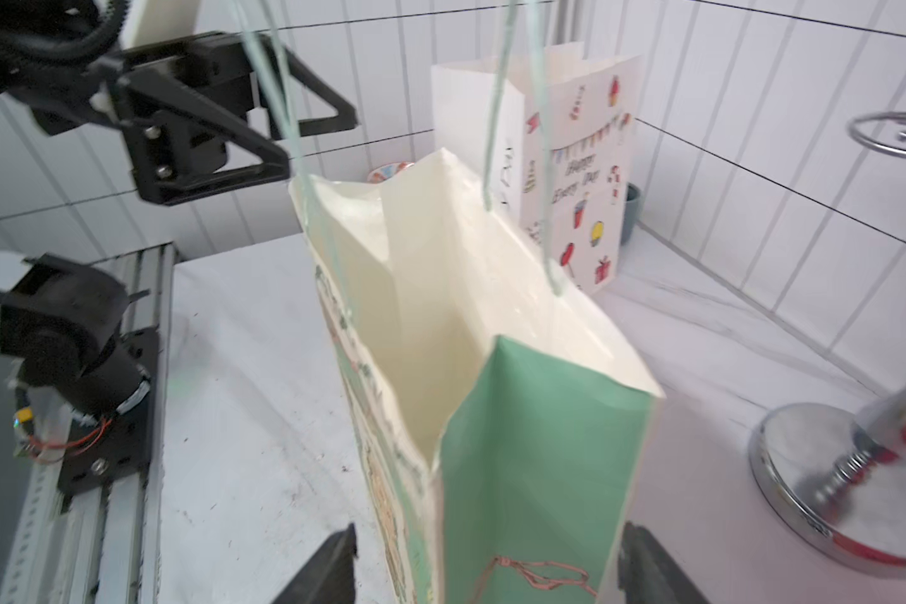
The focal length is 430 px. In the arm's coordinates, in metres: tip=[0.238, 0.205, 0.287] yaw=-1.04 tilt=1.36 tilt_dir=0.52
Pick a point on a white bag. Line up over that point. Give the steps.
White bag: at (593, 86)
Going straight down, the gripper lands: below the picture
Error right in the picture: about 0.096 m
Error up in the picture: about 0.393 m
Picture right, in the arm's axes = (cos(yaw), sin(yaw)) = (cos(-1.04), sin(-1.04)) = (0.506, -0.862)
Picture up, in the arm's axes = (-sin(yaw), cos(yaw)) = (0.862, 0.506)
Move = error right * picture right + error up * picture up = 0.096 * (0.506, -0.862) + 0.393 * (0.862, 0.506) = (0.387, 0.116) m
Goal = tip + move = (0.238, 0.205) + (0.387, 0.116) = (0.625, 0.321) m
Distance to move = sqrt(0.387^2 + 0.116^2) = 0.404 m
Lined up before the move (within 0.02 m)? 0.404 >= 0.02, so no
